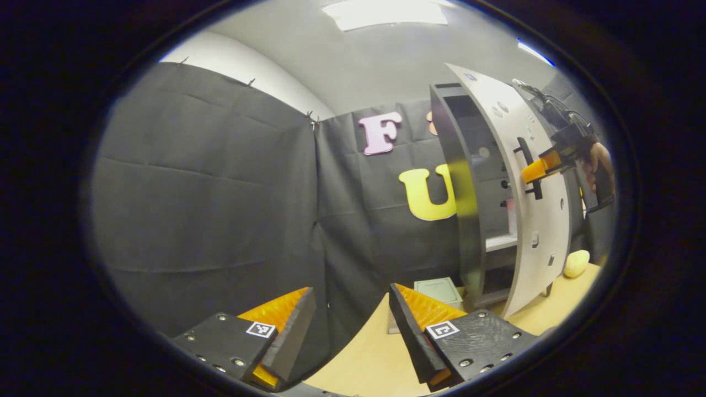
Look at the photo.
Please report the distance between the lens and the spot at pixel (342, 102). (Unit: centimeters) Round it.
268 centimeters.
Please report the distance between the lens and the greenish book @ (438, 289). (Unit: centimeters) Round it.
61 centimeters.
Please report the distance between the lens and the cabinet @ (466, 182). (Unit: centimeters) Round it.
50 centimeters.
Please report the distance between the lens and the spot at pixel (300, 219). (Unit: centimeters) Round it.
100 centimeters.
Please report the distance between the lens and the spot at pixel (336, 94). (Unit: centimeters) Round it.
243 centimeters.
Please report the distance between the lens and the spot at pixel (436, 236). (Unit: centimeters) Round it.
86 centimeters.
